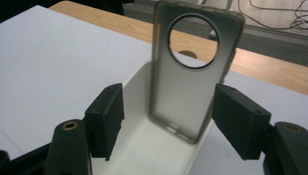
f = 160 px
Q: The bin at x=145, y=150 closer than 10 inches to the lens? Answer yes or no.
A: Yes
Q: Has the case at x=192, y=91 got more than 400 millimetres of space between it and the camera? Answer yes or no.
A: No
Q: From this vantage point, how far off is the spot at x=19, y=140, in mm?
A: Around 244 millimetres
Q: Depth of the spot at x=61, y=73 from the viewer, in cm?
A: Around 32.8 centimetres
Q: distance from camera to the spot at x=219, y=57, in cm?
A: Around 13.8 centimetres
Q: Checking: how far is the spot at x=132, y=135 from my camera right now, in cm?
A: Around 22.8 centimetres
